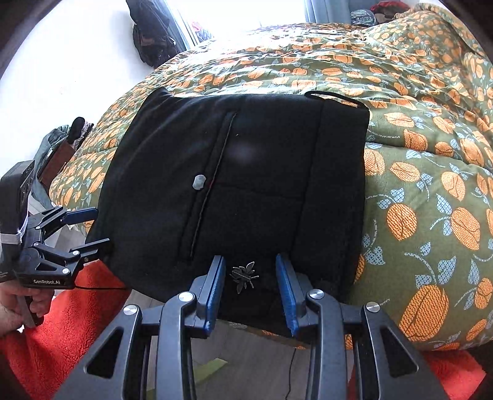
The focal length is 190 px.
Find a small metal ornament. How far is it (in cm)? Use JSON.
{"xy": [244, 276], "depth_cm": 11.4}
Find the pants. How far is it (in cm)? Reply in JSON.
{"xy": [246, 172], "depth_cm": 12.4}
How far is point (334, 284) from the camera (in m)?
0.10
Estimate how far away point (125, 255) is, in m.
0.14
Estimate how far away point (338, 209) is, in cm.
11.0
